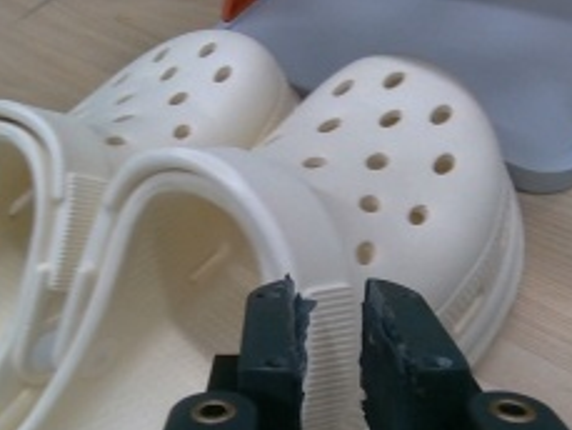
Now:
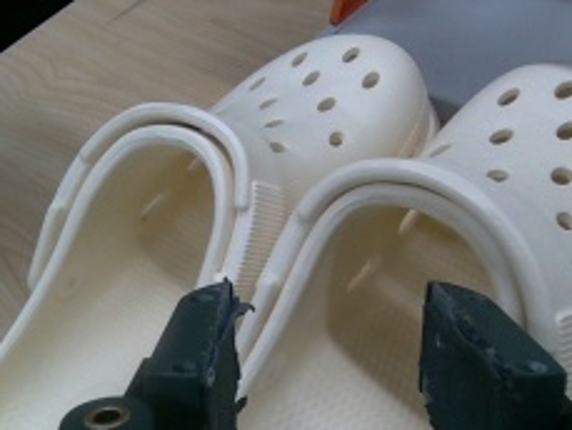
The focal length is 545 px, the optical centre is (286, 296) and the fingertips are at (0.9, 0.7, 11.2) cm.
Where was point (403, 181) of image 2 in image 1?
[184, 168]
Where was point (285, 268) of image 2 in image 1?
[99, 256]
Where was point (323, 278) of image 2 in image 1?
[147, 265]
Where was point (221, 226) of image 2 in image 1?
[42, 218]
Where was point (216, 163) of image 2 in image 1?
[34, 156]
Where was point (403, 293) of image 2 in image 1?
[252, 280]
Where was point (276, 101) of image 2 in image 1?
[132, 96]
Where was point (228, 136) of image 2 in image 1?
[44, 130]
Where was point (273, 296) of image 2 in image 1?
[90, 283]
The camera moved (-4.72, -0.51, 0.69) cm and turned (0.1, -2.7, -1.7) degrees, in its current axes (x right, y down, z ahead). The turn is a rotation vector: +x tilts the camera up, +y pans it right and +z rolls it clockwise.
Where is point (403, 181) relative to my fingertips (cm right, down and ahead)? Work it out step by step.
Same point in image 1: (184, 168)
Lens distortion: small
Without the rotation = (184, 168) rotated by (-0.1, 2.7, 1.7) degrees = (214, 167)
Disparity in x = 214 - 403 = -189 px
Pixels from centre = 214 - 286 = -72 px
Depth = (focal length × move right - pixels from centre × move ahead) / disparity = (545 × (-4.72) - (-72) × 0.69) / (-189) = (-2572.4 - (-49.68)) / (-189) = -2522.72 / (-189) = 13.3 cm
Right of the camera = (x - centre x) × depth / focal length = (403 - 286) × 13.3 / 545 = 2.9 cm
Down from the camera = (y - centre y) × depth / focal length = (181 - 296) × 13.3 / 545 = -2.8 cm
From the fingertips = (right, down, depth) - fingertips = (2.9, -2.8, 13.3) - (0.9, 0.7, 11.2) = (2.0, -3.5, 2.1) cm
Between the fingers? no
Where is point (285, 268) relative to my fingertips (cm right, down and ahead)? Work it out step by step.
Same point in image 1: (99, 256)
Lens distortion: small
Without the rotation = (99, 256) rotated by (-0.1, 2.7, 1.7) degrees = (129, 252)
Disparity in x = 129 - 285 = -156 px
Pixels from centre = 129 - 286 = -157 px
Depth = (focal length × move right - pixels from centre × move ahead) / disparity = (545 × (-4.72) - (-157) × 0.69) / (-156) = (-2572.4 - (-108.33)) / (-156) = -2464.07 / (-156) = 15.8 cm
Right of the camera = (x - centre x) × depth / focal length = (285 - 286) × 15.8 / 545 = 0.0 cm
Down from the camera = (y - centre y) × depth / focal length = (268 - 296) × 15.8 / 545 = -0.8 cm
From the fingertips = (right, down, depth) - fingertips = (0.0, -0.8, 15.8) - (0.9, 0.7, 11.2) = (-0.9, -1.5, 4.6) cm
Between the fingers? no
